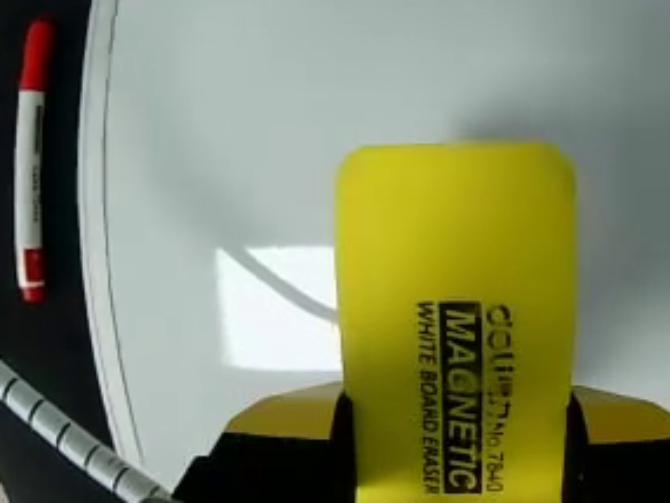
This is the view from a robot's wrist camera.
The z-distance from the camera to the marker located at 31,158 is 0.221 meters.
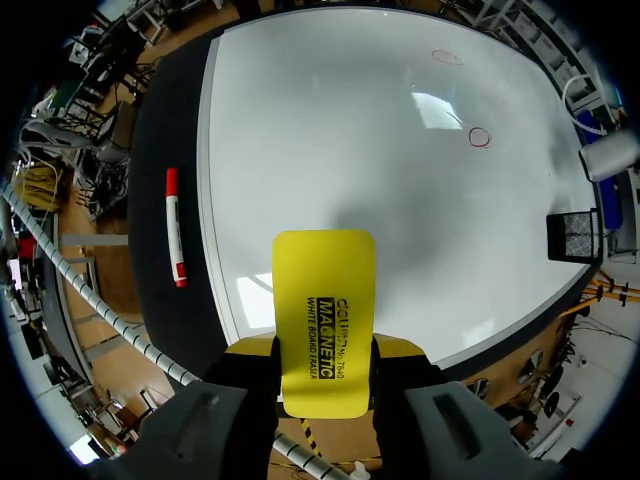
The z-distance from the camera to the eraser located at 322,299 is 0.091 meters.
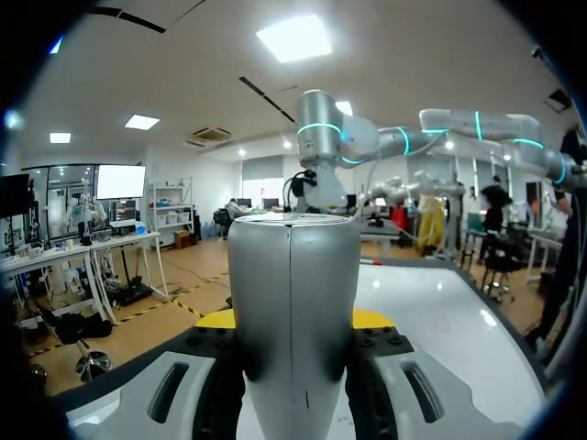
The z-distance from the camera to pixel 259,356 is 0.065 meters.
